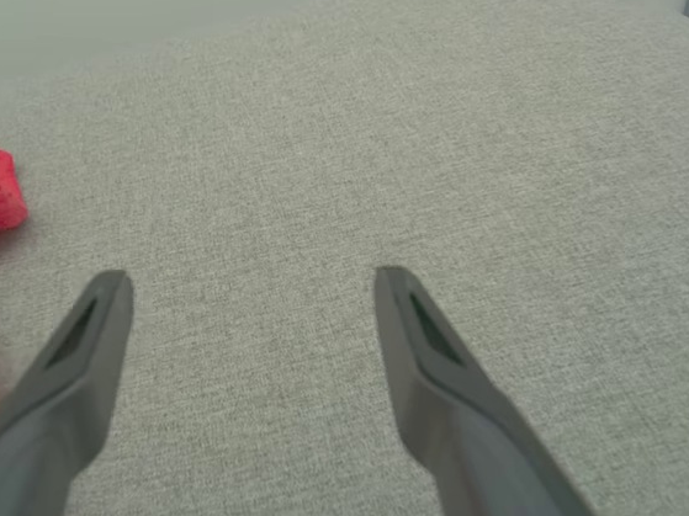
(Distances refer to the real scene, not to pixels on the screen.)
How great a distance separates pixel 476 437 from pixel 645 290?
0.544 ft

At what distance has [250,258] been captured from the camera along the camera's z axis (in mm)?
242

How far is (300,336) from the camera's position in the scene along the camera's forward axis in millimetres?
216

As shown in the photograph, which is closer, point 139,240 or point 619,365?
point 619,365

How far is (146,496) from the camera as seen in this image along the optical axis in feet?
0.592

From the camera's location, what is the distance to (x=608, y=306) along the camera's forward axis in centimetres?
22.1

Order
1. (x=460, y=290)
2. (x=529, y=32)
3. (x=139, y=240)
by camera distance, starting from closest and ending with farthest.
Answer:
1. (x=460, y=290)
2. (x=139, y=240)
3. (x=529, y=32)

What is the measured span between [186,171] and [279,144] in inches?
1.84

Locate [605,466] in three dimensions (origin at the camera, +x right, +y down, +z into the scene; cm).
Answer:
(7.1, 5.8, 18.6)

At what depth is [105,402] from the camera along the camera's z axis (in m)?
0.081

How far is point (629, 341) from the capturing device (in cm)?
21.2

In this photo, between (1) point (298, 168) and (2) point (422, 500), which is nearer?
(2) point (422, 500)

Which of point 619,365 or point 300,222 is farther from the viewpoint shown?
point 300,222

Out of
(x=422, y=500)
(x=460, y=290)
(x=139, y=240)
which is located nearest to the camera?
(x=422, y=500)

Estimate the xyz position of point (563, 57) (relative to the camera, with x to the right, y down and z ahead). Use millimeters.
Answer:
(111, -104, 334)

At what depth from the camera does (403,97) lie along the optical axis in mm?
314

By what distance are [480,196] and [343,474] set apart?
0.129 metres

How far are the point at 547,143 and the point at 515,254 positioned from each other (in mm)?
70

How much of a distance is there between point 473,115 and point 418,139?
32 mm

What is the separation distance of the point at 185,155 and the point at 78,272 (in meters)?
0.084

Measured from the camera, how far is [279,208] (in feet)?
0.855

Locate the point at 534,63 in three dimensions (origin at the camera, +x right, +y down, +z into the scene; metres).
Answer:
(0.096, -0.100, 0.330)

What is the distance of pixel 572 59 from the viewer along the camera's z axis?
33.2 cm
